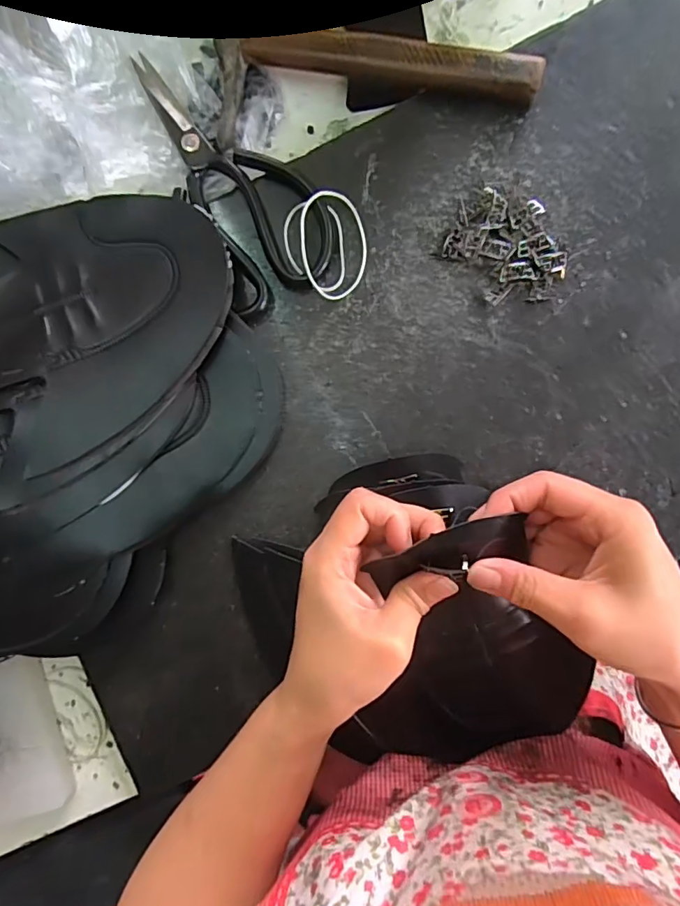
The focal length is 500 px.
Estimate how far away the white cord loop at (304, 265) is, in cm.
32.4
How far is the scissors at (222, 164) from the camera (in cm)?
32.5
